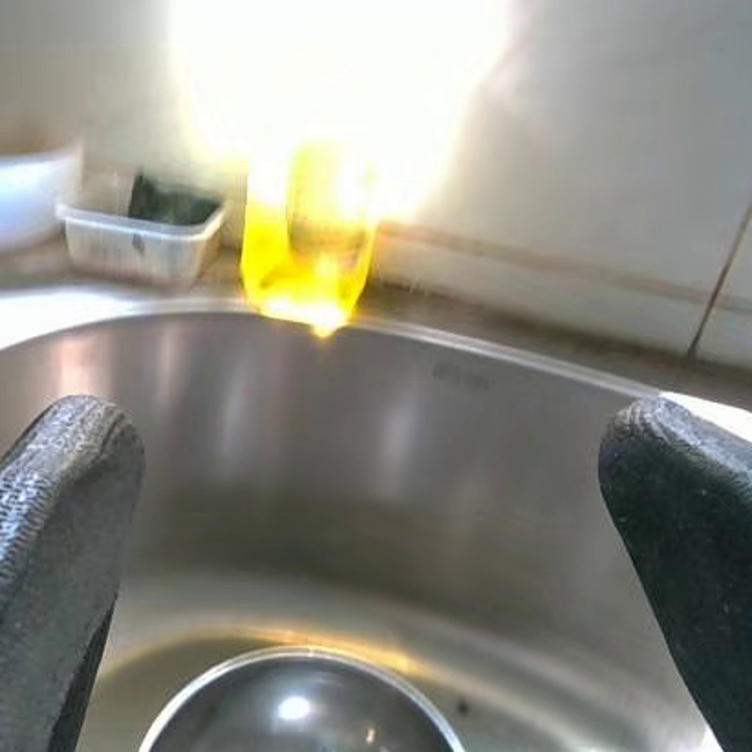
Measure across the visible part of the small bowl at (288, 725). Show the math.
Real size ≈ 14.0 cm
Edge pixels: (150, 725), (449, 725)
Apparent size = 449 − 150 = 299 px
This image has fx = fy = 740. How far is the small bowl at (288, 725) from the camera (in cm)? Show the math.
Depth = focal length × real size ÷ apparent size = 740 × 14.0 ÷ 299 = 34.6 cm
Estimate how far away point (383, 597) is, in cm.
44.6
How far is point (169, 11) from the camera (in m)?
0.42
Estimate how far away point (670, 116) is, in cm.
37.2
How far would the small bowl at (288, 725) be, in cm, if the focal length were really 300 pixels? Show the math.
Depth = focal length × real size ÷ apparent size = 300 × 14.0 ÷ 299 = 14.0 cm
